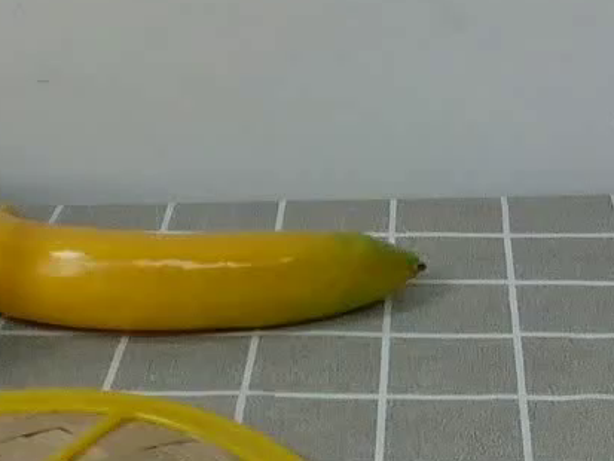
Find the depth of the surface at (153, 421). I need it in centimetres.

40.7 cm

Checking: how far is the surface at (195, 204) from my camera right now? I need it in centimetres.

58.2 cm

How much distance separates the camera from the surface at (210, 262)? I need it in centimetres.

47.4 cm

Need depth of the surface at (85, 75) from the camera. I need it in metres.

0.568 m

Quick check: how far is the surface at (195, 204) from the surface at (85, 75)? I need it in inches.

2.7 in

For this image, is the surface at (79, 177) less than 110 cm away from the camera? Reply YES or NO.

YES

